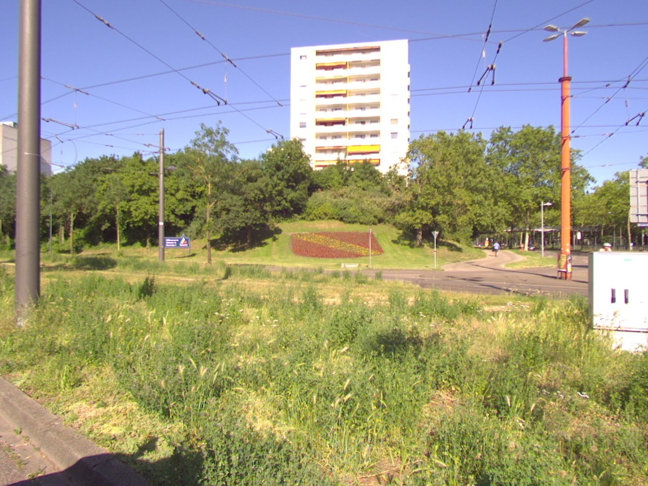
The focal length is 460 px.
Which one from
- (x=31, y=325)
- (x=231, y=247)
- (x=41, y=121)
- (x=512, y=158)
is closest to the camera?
(x=31, y=325)

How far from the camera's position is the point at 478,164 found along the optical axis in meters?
73.3

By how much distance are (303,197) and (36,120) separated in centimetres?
4563

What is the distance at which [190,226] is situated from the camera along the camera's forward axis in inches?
2206

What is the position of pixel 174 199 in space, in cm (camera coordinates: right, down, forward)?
(-1752, -502, 5416)

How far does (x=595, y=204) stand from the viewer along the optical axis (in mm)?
78836

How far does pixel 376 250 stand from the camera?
45.9 metres

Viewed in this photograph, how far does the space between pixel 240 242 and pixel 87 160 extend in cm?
2797

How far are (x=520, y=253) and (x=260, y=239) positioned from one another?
35.4 metres

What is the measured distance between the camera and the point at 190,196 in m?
55.7

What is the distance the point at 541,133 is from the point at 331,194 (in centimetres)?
3514

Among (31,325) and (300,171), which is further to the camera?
(300,171)

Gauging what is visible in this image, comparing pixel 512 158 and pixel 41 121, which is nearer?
pixel 41 121

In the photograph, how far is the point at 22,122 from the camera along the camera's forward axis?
6.89m

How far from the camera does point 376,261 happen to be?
41.6 m

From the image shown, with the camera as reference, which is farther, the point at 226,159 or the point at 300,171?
the point at 300,171

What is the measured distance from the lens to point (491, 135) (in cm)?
7617

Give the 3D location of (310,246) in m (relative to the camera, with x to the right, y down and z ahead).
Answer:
(-1.33, 0.28, 47.09)

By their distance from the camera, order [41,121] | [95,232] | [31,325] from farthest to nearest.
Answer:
1. [95,232]
2. [41,121]
3. [31,325]

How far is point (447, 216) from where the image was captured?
152ft

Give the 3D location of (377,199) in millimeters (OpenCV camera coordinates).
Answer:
(6561, -5182, 57040)

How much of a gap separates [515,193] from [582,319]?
67961 mm

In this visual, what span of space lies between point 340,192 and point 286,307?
47.3 m
